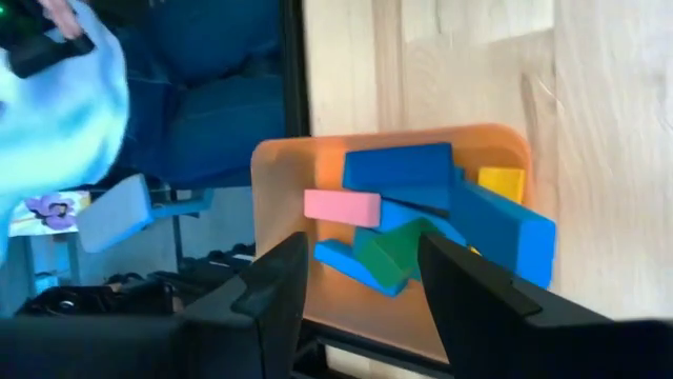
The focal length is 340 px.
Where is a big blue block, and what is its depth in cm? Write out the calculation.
Position in the image: (405, 173)
Opposite edges: (394, 198), (404, 146)
Span in pixels = √((404 − 394)² + (198 − 146)²) = 53 px
Physical span ≈ 3.6 cm
Depth = focal length × physical span / span in pixels = 340 × 3.6 / 53 = 23.1 cm
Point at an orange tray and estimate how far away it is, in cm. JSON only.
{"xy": [298, 163], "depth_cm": 28.2}
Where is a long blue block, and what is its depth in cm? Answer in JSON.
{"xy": [332, 252], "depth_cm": 27.0}
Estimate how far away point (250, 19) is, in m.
0.66
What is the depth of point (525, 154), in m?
0.21
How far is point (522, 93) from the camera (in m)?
0.21
